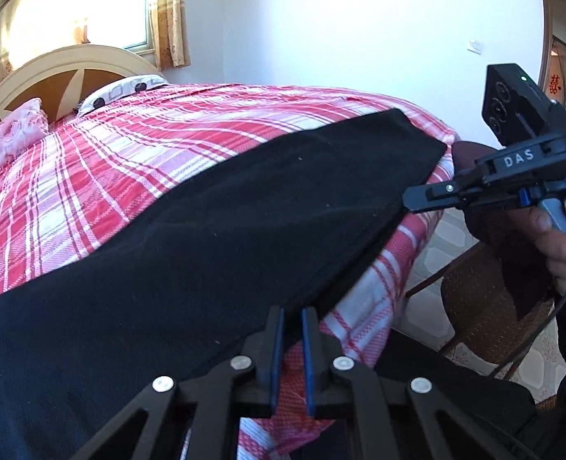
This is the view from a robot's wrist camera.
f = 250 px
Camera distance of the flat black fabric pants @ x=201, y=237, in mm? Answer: 161 millimetres or so.
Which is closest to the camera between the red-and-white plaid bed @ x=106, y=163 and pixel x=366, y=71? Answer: The nearer one is the red-and-white plaid bed @ x=106, y=163.
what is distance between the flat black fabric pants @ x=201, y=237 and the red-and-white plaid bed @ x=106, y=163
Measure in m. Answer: I'd say 0.305 metres.
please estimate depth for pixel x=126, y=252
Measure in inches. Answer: Maybe 5.9 inches.
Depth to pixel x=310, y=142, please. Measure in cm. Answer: Approximately 25.5 centimetres.
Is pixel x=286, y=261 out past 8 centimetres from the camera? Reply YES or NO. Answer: YES
